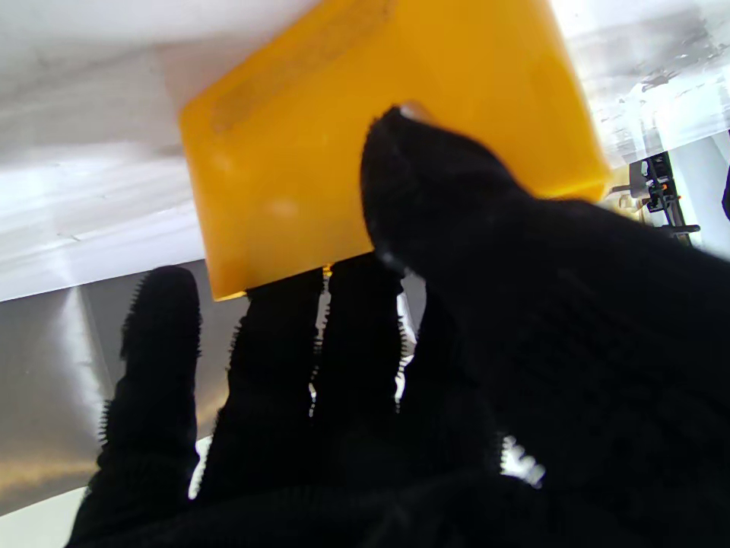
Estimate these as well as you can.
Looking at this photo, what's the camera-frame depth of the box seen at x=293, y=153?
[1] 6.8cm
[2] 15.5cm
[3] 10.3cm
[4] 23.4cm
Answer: [3] 10.3cm
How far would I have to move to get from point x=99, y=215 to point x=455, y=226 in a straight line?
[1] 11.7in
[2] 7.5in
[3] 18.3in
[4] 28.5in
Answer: [2] 7.5in
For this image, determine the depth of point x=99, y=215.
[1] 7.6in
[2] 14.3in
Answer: [1] 7.6in
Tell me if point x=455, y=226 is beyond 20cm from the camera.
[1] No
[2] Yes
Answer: [1] No
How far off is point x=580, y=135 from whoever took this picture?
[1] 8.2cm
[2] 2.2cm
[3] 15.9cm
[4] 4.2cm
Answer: [1] 8.2cm
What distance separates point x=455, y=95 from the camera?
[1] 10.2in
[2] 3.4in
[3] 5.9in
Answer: [2] 3.4in
